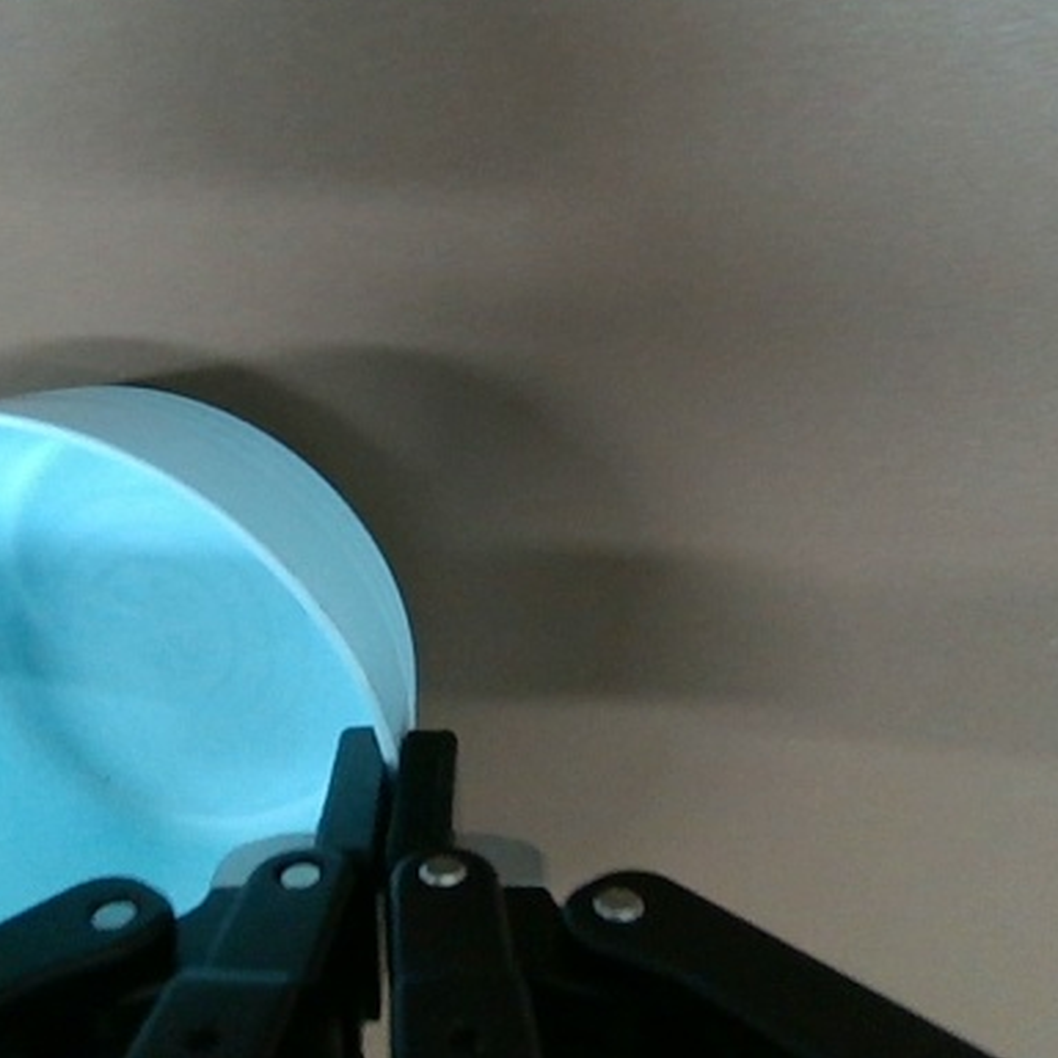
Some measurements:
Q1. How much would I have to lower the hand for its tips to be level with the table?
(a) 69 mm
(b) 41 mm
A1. b

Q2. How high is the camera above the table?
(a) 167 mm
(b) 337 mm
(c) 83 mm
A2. a

